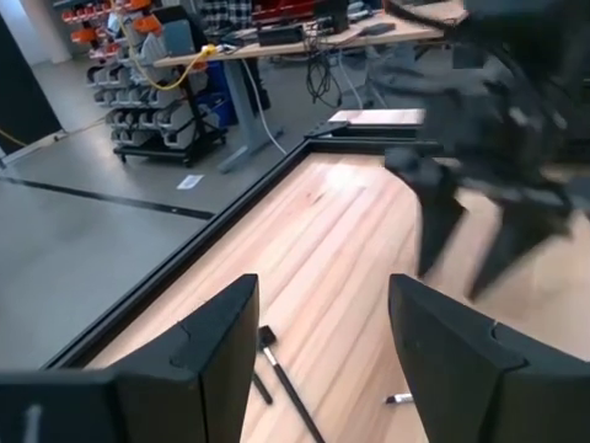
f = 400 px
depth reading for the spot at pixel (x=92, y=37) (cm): 289.8
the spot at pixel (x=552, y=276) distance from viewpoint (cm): 34.4
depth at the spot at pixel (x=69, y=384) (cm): 3.4
